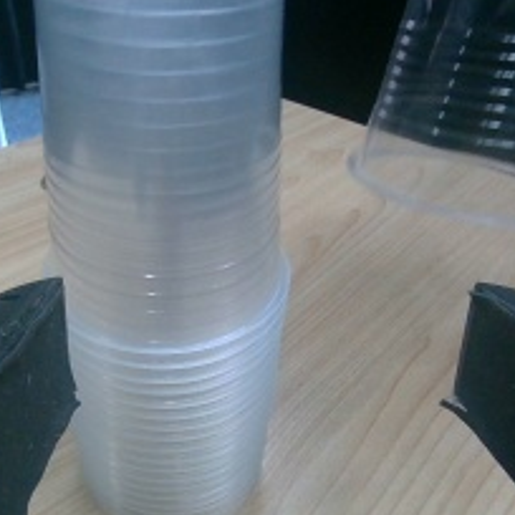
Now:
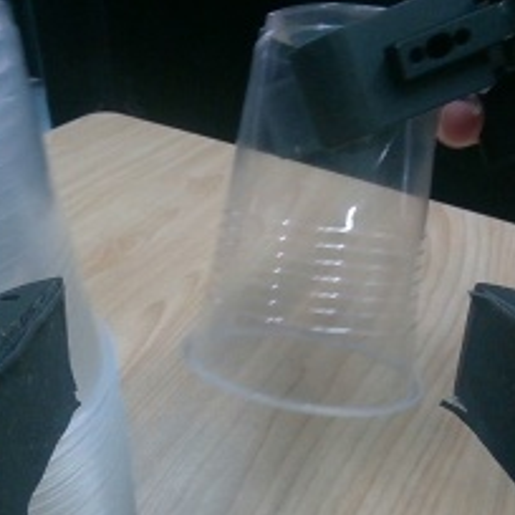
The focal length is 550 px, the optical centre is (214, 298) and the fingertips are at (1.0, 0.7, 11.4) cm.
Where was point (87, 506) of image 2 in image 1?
[219, 438]
